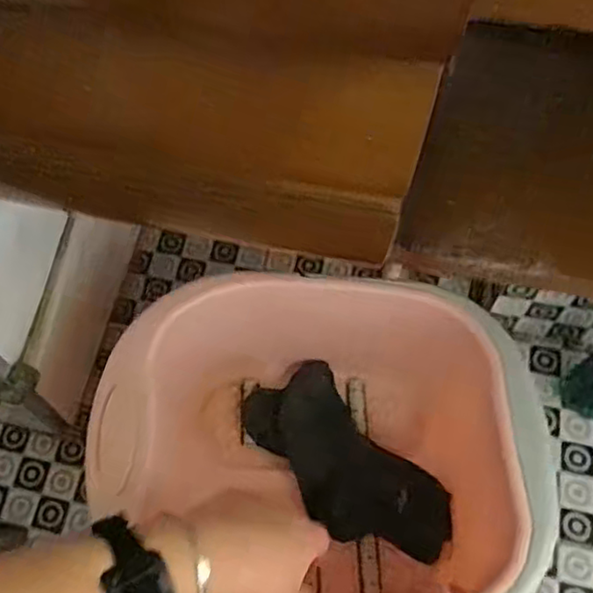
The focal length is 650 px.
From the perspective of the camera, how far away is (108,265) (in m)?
0.774

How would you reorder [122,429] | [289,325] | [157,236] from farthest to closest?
[157,236]
[289,325]
[122,429]

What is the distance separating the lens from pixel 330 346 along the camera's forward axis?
0.778 metres

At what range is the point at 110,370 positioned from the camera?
22.38 inches

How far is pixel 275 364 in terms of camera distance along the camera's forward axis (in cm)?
78.8

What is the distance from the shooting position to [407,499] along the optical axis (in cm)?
69.0

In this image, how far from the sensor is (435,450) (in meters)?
0.701

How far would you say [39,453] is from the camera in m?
0.742

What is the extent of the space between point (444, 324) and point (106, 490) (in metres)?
0.365

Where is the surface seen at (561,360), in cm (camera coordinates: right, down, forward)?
(32.0, 7.9, 81.9)

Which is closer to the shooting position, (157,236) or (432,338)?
(432,338)

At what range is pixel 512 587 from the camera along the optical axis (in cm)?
50.1

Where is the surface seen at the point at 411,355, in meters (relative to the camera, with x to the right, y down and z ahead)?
(0.124, 0.065, 0.716)

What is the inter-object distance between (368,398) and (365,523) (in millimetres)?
142

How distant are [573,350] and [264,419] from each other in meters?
0.388

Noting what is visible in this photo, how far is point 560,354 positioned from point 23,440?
66.2 centimetres

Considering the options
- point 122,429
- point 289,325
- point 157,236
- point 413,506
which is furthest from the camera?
point 157,236

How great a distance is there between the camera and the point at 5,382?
57.1 centimetres

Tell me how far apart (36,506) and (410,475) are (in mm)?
421

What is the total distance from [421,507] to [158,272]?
0.447 metres

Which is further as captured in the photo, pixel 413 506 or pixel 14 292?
pixel 413 506

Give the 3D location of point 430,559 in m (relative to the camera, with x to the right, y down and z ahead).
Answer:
(0.135, 0.269, 0.672)
